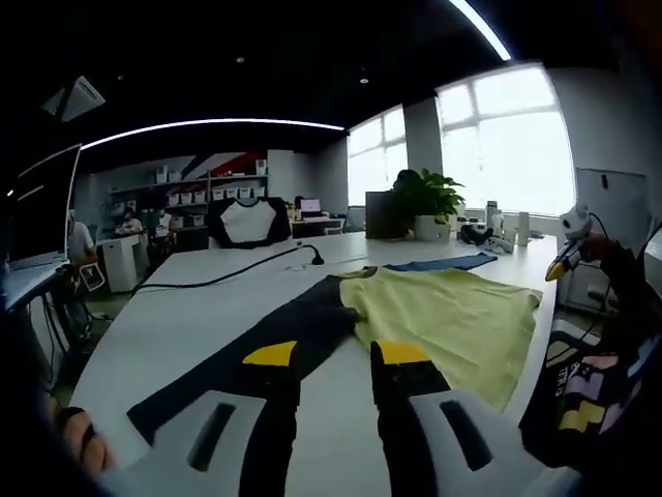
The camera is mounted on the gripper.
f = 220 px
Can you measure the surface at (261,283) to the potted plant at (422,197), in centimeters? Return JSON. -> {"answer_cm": 83}
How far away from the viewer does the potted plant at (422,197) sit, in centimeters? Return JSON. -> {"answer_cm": 98}
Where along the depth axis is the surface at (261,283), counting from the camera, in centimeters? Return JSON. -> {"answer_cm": 48}
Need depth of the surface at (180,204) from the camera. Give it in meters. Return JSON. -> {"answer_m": 3.95}
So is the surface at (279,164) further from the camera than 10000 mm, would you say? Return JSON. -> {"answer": false}
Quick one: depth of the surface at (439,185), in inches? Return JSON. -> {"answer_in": 38}
